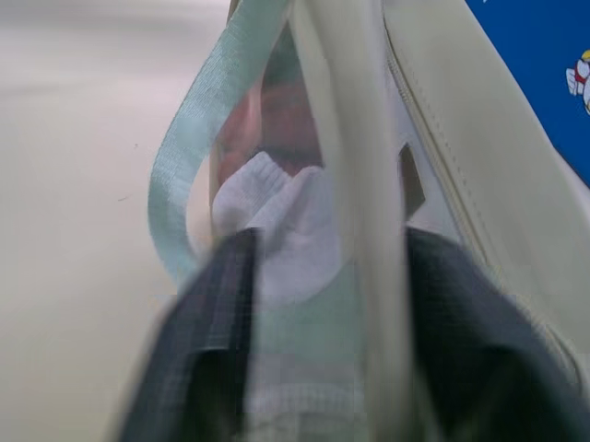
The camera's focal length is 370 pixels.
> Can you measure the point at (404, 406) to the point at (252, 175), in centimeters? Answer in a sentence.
The actual distance between the point at (404, 406) and the point at (252, 175) is close to 11.1 centimeters.
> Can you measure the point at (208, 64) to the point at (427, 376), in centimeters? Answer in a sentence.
The actual distance between the point at (208, 64) and the point at (427, 376) is close to 13.5 centimeters.
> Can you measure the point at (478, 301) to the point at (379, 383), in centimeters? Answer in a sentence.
The actual distance between the point at (478, 301) and the point at (379, 383) is close to 2.3 centimeters.
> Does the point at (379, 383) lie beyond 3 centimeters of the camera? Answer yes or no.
Yes.
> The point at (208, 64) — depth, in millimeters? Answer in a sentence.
The point at (208, 64) lies at roughly 147 millimeters from the camera.
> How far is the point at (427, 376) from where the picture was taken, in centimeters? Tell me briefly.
The point at (427, 376) is at a depth of 6.4 centimeters.
